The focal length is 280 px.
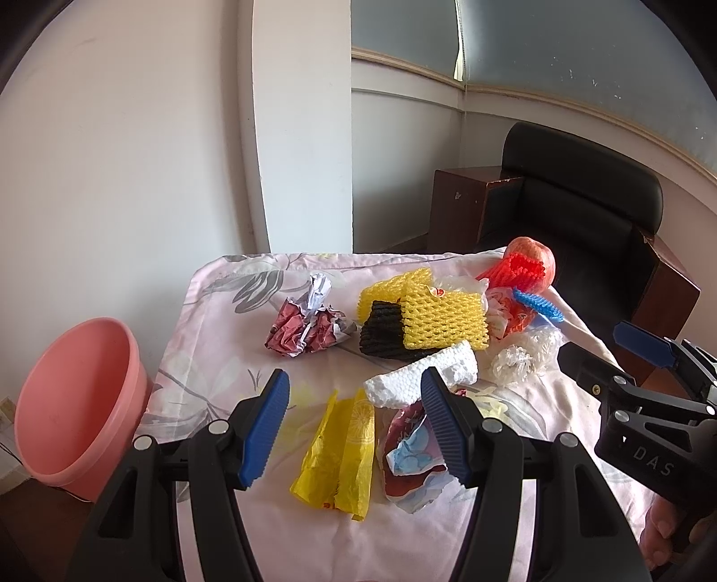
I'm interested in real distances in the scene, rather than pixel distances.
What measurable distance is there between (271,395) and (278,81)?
2.079 ft

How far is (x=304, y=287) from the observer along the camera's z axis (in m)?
0.337

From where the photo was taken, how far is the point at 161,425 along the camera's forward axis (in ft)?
0.566

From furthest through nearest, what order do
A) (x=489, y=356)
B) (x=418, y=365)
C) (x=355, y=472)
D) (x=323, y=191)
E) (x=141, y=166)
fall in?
(x=323, y=191), (x=141, y=166), (x=489, y=356), (x=418, y=365), (x=355, y=472)

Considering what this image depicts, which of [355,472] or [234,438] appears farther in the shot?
[355,472]

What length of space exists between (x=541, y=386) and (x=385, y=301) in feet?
0.576

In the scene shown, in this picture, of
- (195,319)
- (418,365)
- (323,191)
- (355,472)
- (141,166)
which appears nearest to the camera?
(355,472)

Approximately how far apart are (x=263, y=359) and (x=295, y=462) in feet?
0.363

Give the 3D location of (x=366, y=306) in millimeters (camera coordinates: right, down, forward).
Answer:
(10, 2, 263)

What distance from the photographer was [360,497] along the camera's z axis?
0.133 m

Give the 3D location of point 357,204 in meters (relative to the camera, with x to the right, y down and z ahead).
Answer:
(0.005, -0.409, 1.086)

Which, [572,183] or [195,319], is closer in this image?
[195,319]

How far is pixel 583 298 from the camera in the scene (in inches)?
22.59

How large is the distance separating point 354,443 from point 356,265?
248mm

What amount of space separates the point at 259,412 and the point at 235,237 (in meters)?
0.693

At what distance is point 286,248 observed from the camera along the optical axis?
679mm

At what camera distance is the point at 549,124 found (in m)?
0.847

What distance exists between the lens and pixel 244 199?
2.109 feet

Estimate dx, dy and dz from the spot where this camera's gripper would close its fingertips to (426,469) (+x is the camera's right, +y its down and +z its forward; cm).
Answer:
(4.4, 6.8, 1.5)

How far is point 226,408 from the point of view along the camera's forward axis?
0.665 ft

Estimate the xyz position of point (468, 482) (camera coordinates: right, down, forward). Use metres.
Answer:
(0.032, 0.050, 0.061)

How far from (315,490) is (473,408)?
0.124 meters

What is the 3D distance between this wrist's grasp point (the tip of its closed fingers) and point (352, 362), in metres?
0.121

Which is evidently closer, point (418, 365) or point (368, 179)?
point (418, 365)

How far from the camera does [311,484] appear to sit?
0.148m

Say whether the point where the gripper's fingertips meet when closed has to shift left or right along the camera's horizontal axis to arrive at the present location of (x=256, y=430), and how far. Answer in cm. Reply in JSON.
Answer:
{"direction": "left", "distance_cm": 3.1}

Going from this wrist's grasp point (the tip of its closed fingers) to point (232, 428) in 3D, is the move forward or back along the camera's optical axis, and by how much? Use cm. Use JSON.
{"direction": "back", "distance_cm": 5.7}
